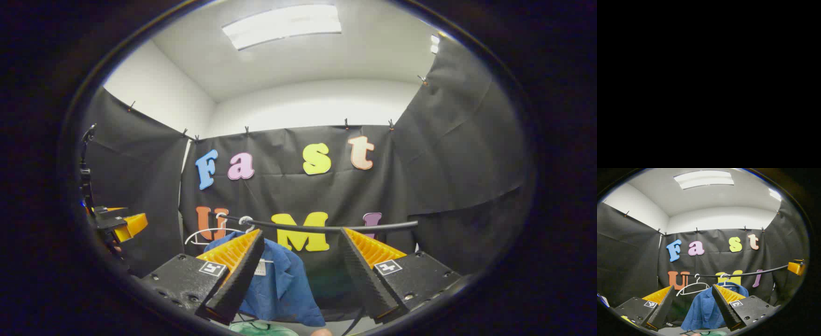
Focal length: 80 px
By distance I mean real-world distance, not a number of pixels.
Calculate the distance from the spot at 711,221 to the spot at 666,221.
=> 56.4 inches
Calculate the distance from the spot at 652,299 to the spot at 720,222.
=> 72.9 inches
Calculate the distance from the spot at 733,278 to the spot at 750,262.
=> 12.5 inches
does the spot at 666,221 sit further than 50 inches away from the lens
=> yes
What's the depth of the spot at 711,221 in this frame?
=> 66.5 inches
